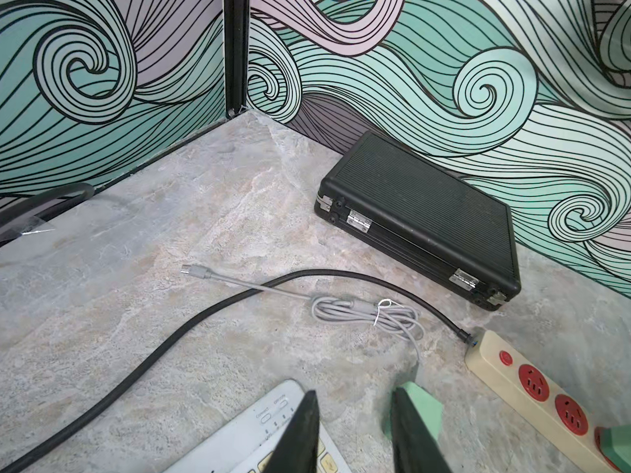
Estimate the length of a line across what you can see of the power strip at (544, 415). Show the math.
Actual size ≈ 5.2 cm
Edge pixels: (534, 427), (565, 393)
Apparent size = √((565 - 534)² + (427 - 393)²) = 46 px
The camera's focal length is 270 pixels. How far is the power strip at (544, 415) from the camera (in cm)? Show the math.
Distance = focal length · actual size / apparent size = 270 · 5.2 / 46 = 30.5 cm
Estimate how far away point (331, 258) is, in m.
0.359
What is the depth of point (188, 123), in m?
0.470
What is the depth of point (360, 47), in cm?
46.5
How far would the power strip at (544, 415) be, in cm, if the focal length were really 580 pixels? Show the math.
Distance = focal length · actual size / apparent size = 580 · 5.2 / 46 = 65.6 cm
